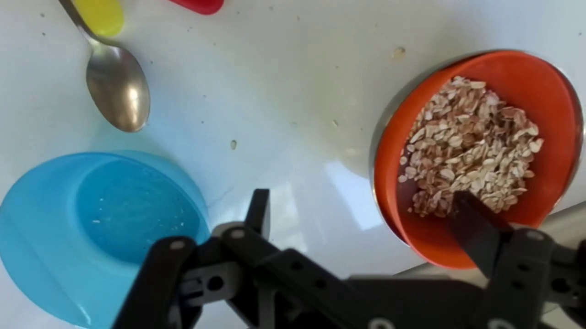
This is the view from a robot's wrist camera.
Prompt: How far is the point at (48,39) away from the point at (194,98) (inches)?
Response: 3.5 in

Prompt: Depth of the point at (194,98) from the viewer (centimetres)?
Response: 21.7 cm

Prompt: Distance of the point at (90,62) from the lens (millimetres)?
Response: 194 mm

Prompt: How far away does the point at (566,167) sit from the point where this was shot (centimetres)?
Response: 20.2 cm

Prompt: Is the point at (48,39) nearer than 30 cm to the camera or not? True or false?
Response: True

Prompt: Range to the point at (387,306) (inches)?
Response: 3.1 in

